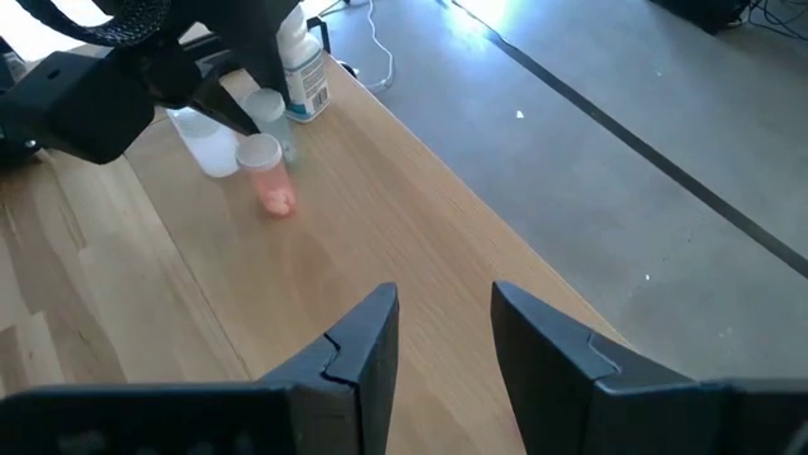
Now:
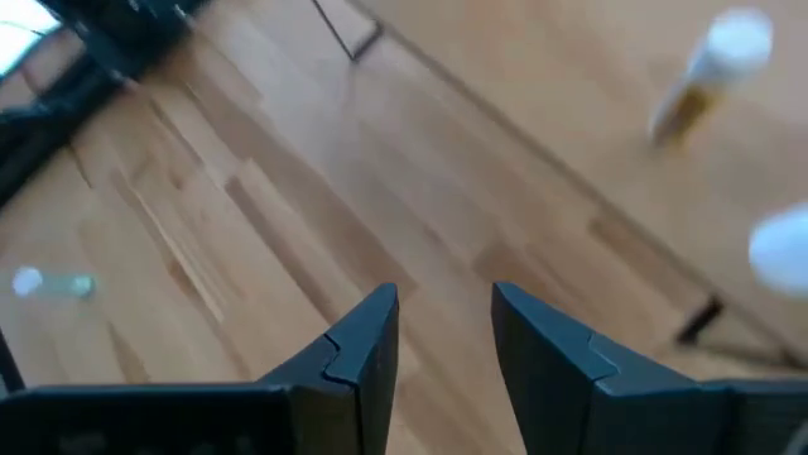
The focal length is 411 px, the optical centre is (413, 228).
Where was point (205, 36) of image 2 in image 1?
[53, 168]
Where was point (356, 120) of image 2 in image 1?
[172, 292]
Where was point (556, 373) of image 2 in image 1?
on the gripper
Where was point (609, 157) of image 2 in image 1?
hidden
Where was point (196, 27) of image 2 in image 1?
[48, 158]
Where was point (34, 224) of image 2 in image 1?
out of view
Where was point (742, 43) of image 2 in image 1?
hidden
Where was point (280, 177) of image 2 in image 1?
[66, 336]
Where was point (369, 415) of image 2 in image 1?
on the gripper
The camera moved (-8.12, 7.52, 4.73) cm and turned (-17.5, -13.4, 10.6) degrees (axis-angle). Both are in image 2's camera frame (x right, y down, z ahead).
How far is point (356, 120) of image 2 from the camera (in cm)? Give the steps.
Same point in image 1: (172, 292)
Lens distortion: small
With the camera's turn undone = (172, 292) rotated by (17.5, 13.4, -10.6) degrees = (292, 196)
Shift in y = 196 − 120 = 76 px
Pixels from centre = 196 − 228 = -32 px
Depth = (focal length × move down − pixels from centre × move ahead) / shift = (411 × 7.52 − (-32) × 4.73) / 76 = (3090.72 − (-151.36)) / 76 = 3242.08 / 76 = 42.7 cm
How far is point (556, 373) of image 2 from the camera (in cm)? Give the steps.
Same point in image 1: it moves with the camera, so can't triangulate
Depth by eye ≈ 7.0 cm
